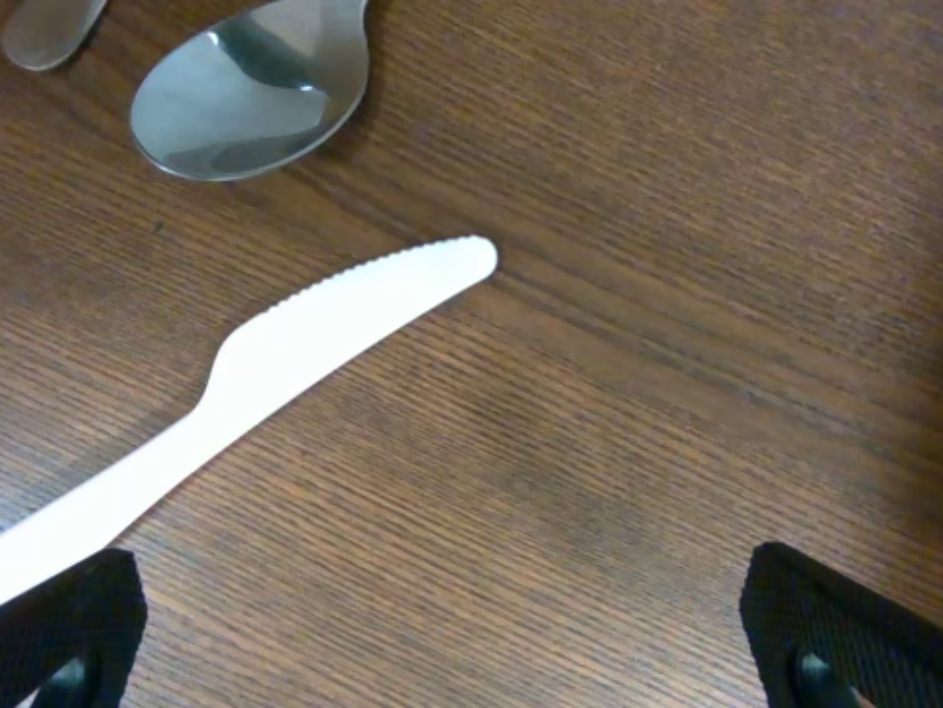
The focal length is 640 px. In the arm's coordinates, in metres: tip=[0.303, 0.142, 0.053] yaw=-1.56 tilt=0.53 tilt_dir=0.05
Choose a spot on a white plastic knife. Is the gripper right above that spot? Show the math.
White plastic knife: pixel (317, 331)
Spot straight below the gripper: (451, 509)
Error right in the picture ≈ -0.034 m
Error up in the picture ≈ 0.044 m
Picture right, in the arm's axes = (cos(yaw), sin(yaw)) = (cos(-1.56), sin(-1.56)) = (0.011, -1.000)
Picture up, in the arm's axes = (-sin(yaw), cos(yaw)) = (1.000, 0.011)
Move = error right * picture right + error up * picture up = -0.034 * (0.011, -1.000) + 0.044 * (1.000, 0.011) = (0.044, 0.034) m
Target = tip + move = (0.303, 0.142) + (0.044, 0.034) = (0.347, 0.176) m
Length of the move = sqrt(0.044^2 + 0.034^2) = 0.056 m
Lined up (within 0.02 m)? 0.056 >= 0.02, so no
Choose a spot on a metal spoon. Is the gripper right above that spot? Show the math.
Metal spoon: pixel (246, 97)
Spot straight below the gripper: (451, 509)
Error right in the picture ≈ -0.048 m
Error up in the picture ≈ 0.098 m
Picture right, in the arm's axes = (cos(yaw), sin(yaw)) = (cos(-1.56), sin(-1.56)) = (0.011, -1.000)
Picture up, in the arm's axes = (-sin(yaw), cos(yaw)) = (1.000, 0.011)
Move = error right * picture right + error up * picture up = -0.048 * (0.011, -1.000) + 0.098 * (1.000, 0.011) = (0.097, 0.049) m
Target = tip + move = (0.303, 0.142) + (0.097, 0.049) = (0.400, 0.191) m
Length of the move = sqrt(0.097^2 + 0.049^2) = 0.109 m
Lined up (within 0.02 m)? 0.109 >= 0.02, so no
